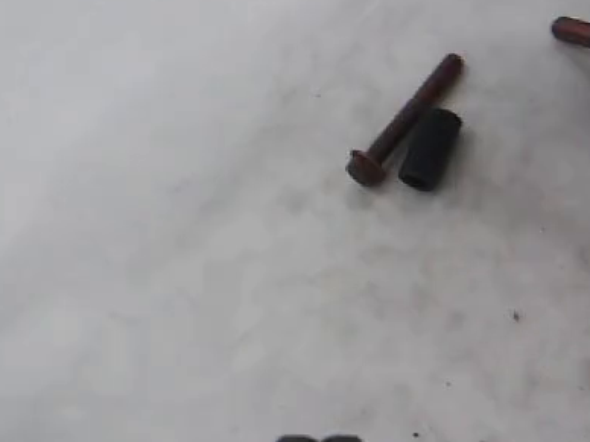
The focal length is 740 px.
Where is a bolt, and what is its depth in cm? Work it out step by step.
Location: (367, 166)
Endpoints: (353, 178), (461, 71)
Size in pixels = √((461 − 353)² + (178 − 71)²) = 152 px
Real size ≈ 7.0 cm
Distance from the camera = focal length × real size ÷ size in pixels = 740 × 7.0 ÷ 152 = 34.1 cm
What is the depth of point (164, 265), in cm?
38.1
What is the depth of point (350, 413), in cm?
31.0
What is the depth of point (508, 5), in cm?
34.7
